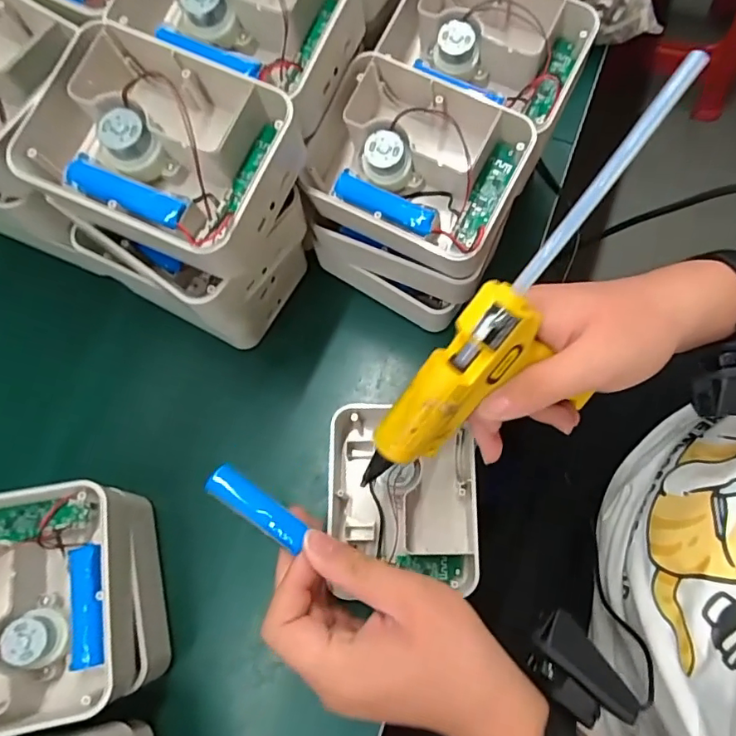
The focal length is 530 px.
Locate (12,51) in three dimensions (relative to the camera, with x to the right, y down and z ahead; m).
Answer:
(-0.221, -0.197, 0.365)

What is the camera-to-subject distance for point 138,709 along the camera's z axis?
1.151 ft

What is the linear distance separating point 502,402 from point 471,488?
3.41 inches

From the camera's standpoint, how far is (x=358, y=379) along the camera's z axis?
42.1 centimetres

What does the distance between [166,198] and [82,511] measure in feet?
0.655

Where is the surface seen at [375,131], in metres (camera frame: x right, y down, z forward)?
(0.007, -0.144, 0.335)

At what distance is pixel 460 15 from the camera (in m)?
0.358

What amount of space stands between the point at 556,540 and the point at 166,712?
40.1cm

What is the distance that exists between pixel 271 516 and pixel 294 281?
0.211 m

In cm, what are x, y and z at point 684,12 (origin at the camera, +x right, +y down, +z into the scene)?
(85.8, -94.6, 140.0)

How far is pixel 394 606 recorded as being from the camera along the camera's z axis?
277 millimetres

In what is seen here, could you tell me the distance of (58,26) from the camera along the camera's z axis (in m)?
0.324

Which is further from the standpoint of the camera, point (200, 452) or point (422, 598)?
point (200, 452)

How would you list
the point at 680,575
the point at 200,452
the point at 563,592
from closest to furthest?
1. the point at 680,575
2. the point at 200,452
3. the point at 563,592

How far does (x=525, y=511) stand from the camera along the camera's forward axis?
573 millimetres

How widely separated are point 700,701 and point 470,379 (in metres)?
0.250

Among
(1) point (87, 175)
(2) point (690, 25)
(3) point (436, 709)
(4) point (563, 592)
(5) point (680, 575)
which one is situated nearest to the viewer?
(3) point (436, 709)

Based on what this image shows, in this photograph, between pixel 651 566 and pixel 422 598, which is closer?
pixel 422 598

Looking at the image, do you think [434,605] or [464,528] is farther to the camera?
[464,528]

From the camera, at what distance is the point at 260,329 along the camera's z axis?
1.387 feet

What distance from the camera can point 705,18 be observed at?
1.390 m

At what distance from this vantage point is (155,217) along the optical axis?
11.60 inches
